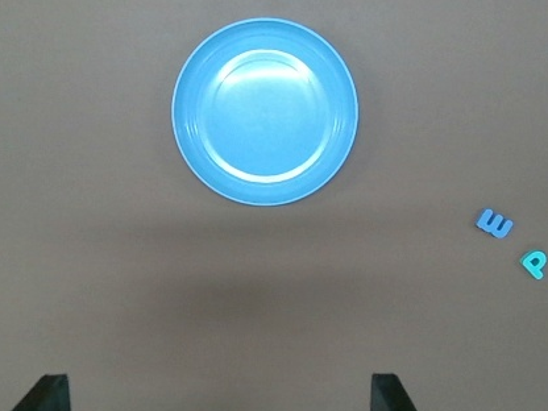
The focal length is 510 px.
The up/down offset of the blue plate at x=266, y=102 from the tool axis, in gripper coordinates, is 12.6 cm up.
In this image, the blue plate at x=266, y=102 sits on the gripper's right.
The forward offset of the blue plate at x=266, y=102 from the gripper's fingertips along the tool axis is 40.2 cm.
